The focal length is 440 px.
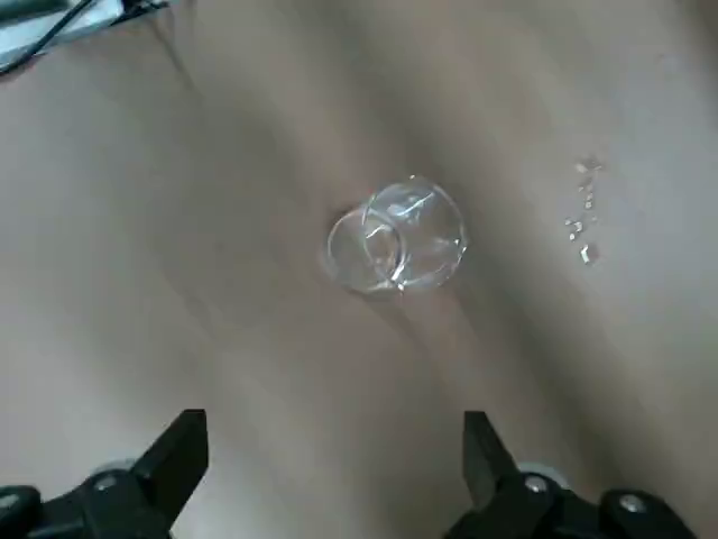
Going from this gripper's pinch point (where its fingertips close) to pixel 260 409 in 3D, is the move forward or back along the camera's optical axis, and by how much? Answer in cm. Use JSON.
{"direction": "forward", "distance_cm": 25.4}

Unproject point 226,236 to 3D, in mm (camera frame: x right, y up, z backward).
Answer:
(-128, 37, -413)

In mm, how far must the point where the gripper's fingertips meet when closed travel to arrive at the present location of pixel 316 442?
296

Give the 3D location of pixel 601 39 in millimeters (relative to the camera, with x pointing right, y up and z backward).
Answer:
(345, 337, -617)

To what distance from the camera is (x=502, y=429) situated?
505 mm

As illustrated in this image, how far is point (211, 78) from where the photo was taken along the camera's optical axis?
419mm

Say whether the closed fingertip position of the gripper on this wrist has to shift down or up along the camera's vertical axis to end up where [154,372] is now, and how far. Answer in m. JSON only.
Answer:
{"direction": "down", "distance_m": 0.034}

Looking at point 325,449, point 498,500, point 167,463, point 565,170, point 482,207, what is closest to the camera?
point 498,500

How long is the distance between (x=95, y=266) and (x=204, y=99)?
0.18 metres

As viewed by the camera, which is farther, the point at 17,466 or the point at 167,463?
the point at 17,466

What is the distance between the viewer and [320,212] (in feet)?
1.47

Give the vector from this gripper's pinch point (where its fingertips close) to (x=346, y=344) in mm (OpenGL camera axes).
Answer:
(-7, -20, -291)

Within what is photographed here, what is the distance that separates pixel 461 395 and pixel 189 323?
11.83 inches

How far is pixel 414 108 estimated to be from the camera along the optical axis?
1.634ft

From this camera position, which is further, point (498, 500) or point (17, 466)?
point (17, 466)

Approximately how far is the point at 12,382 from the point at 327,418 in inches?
10.45

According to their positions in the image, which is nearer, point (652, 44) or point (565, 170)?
point (565, 170)

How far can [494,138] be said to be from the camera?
53.5 cm

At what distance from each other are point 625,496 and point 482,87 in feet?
1.75

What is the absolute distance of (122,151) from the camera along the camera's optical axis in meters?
0.39

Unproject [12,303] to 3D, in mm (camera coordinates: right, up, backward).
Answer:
(-281, -23, -348)

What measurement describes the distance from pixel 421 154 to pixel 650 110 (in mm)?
404

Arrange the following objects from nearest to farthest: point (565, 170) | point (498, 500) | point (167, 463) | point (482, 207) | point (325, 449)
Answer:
1. point (498, 500)
2. point (167, 463)
3. point (325, 449)
4. point (482, 207)
5. point (565, 170)

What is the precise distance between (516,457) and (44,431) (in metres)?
0.48

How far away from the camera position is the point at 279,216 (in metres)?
0.43

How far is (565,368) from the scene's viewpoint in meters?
0.55

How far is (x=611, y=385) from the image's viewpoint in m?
0.57
